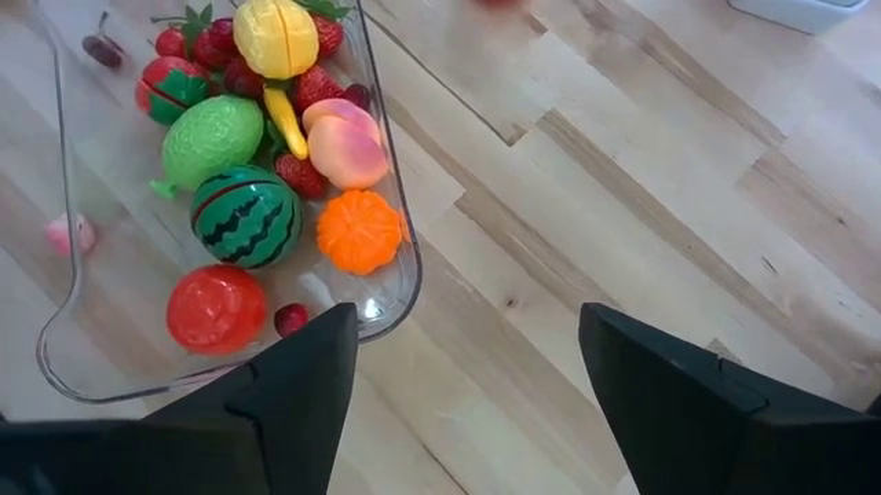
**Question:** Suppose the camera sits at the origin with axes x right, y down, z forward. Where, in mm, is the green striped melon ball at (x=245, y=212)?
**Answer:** (-105, -17, 243)

